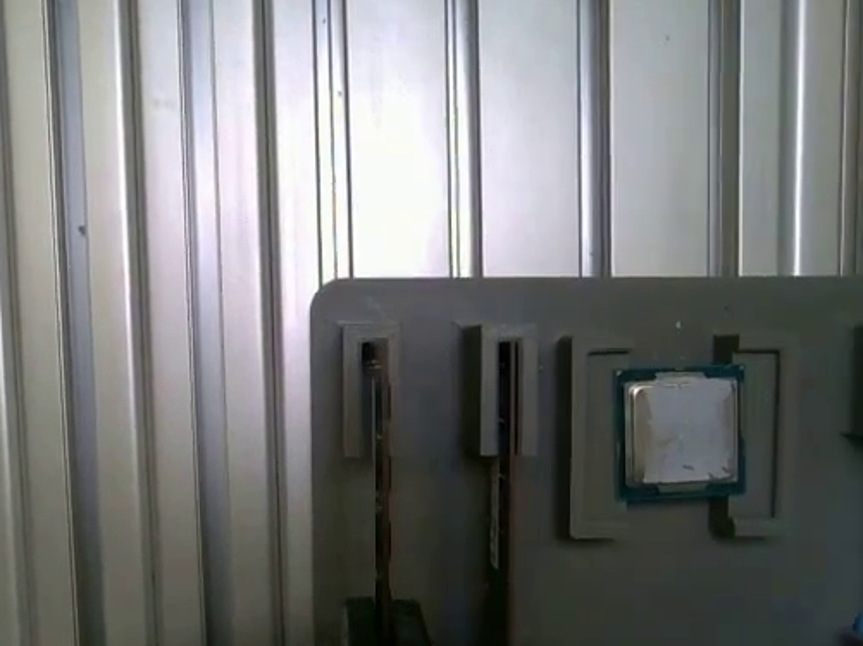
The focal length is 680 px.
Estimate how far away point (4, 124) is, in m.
0.201
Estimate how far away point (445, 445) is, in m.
0.201
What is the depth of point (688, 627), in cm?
20.5
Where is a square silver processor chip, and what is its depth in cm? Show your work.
Position in the image: (681, 412)
Edges: (682, 372), (682, 488)
Apparent size = 488 - 372 = 116 px
Real size ≈ 3.3 cm
Depth = focal length * real size / apparent size = 680 * 3.3 / 116 = 19.3 cm
